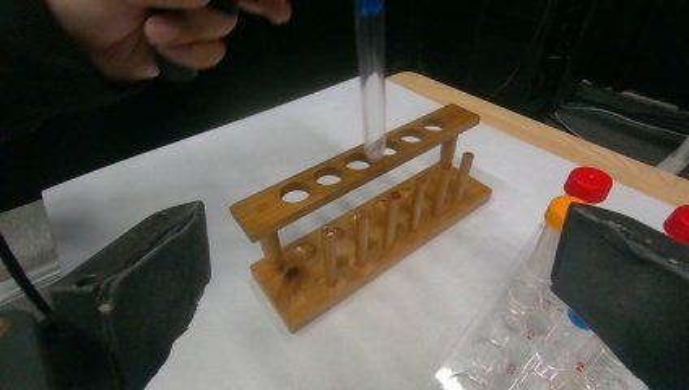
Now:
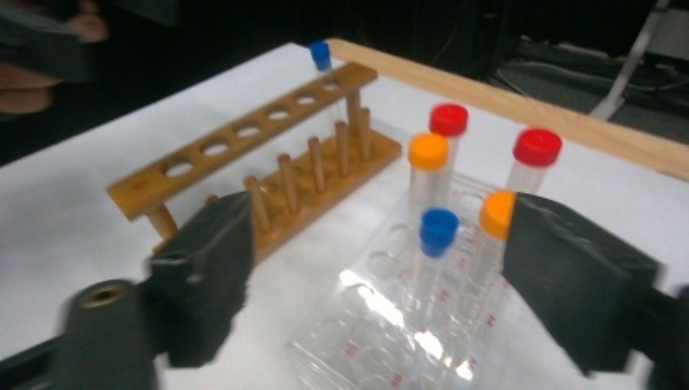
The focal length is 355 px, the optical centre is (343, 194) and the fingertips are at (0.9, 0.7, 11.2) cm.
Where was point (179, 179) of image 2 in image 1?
[297, 206]
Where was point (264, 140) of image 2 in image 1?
[374, 175]
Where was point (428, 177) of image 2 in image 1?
[552, 236]
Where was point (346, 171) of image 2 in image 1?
[440, 211]
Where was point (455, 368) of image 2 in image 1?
out of view
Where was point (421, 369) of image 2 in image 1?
out of view
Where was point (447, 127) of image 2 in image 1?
[590, 192]
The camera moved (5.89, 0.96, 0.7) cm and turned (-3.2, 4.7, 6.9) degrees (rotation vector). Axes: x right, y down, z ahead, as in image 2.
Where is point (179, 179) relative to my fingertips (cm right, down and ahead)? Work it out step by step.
Same point in image 1: (297, 206)
Lens distortion: small
With the camera's turn undone = (297, 206) rotated by (3.2, -4.7, -6.9) degrees = (268, 194)
Shift in x = 268 − 179 = 89 px
Pixels from centre = 268 − 343 = -75 px
Depth = (focal length × move right − pixels from centre × move ahead) ÷ shift = (355 × 5.89 − (-75) × 0.7) ÷ 89 = (2090.95 − (-52.5)) ÷ 89 = 2143.45 ÷ 89 = 24.1 cm
Right of the camera = (x − centre x) × depth ÷ focal length = (179 − 343) × 24.1 ÷ 355 = -11.1 cm
Down from the camera = (y − centre y) × depth ÷ focal length = (179 − 194) × 24.1 ÷ 355 = -1.0 cm
From the fingertips = (right, down, depth) − fingertips = (-11.1, -1.0, 24.1) − (0.9, 0.7, 11.2) = (-12.0, -1.7, 12.9) cm
If I closed now, would that point be between the fingertips? no
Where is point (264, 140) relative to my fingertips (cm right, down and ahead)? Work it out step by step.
Same point in image 1: (374, 175)
Lens distortion: small
With the camera's turn undone = (374, 175) rotated by (3.2, -4.7, -6.9) degrees = (341, 153)
Shift in x = 341 − 264 = 77 px
Pixels from centre = 341 − 343 = -2 px
Depth = (focal length × move right − pixels from centre × move ahead) ÷ shift = (355 × 5.89 − (-2) × 0.7) ÷ 77 = (2090.95 − (-1.4)) ÷ 77 = 2092.35 ÷ 77 = 27.2 cm
Right of the camera = (x − centre x) × depth ÷ focal length = (264 − 343) × 27.2 ÷ 355 = -6.1 cm
Down from the camera = (y − centre y) × depth ÷ focal length = (140 − 194) × 27.2 ÷ 355 = -4.1 cm
From the fingertips = (right, down, depth) − fingertips = (-6.1, -4.1, 27.2) − (0.9, 0.7, 11.2) = (-7.0, -4.8, 16.0) cm
If I closed now, would that point be between the fingertips? no
